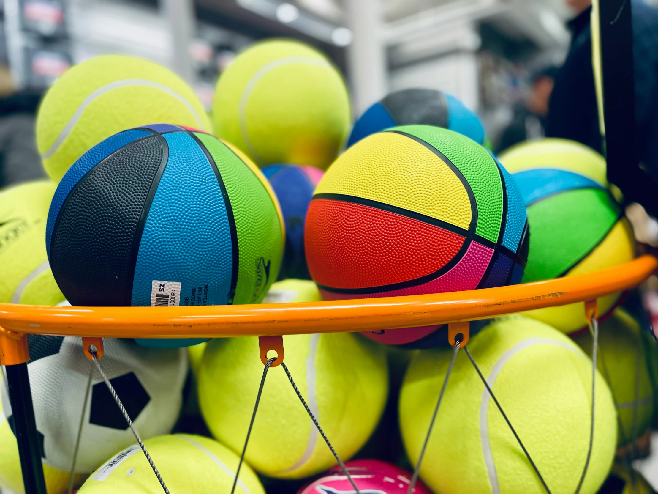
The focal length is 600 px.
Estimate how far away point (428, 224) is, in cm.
65.7
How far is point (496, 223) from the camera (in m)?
0.671
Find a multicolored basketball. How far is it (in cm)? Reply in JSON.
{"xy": [164, 224], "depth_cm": 64.3}
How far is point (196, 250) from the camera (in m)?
0.648
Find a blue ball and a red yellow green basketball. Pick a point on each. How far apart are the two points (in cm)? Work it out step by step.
Blue ball: pixel (418, 114), depth ~ 90.1 cm
Red yellow green basketball: pixel (415, 222), depth ~ 65.7 cm
Difference across the image ~ 17.6 cm
Depth difference = 90.1 - 65.7 = 24.4 cm
Straight-line distance = sqrt(difference across the image**2 + depth difference**2) = sqrt(17.6**2 + 24.4**2) = 30.1 cm
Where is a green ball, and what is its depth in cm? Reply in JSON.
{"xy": [281, 413], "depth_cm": 69.2}
